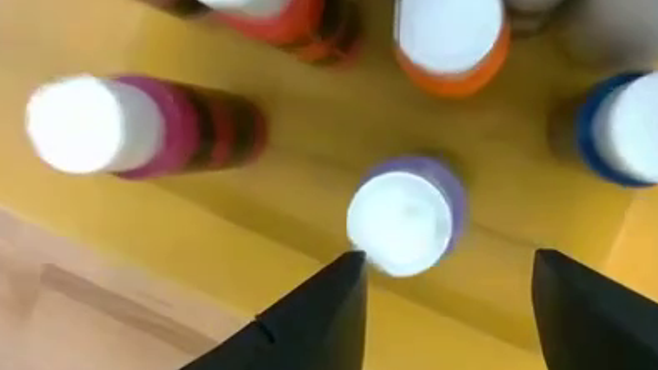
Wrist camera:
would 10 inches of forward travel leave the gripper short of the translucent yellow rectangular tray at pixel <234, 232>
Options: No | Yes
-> No
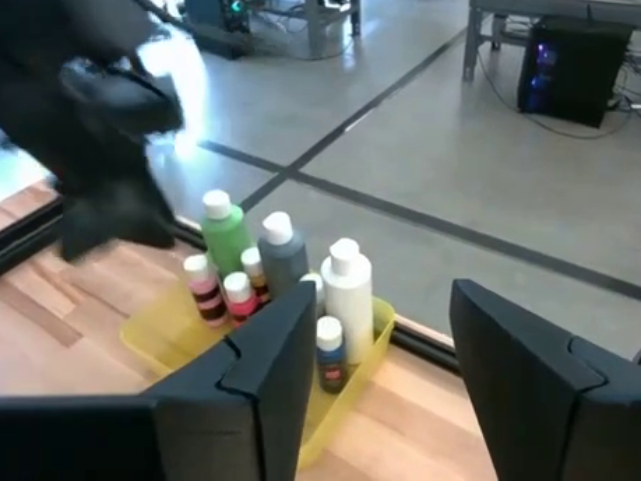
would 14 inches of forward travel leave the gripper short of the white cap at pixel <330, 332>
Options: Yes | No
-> No
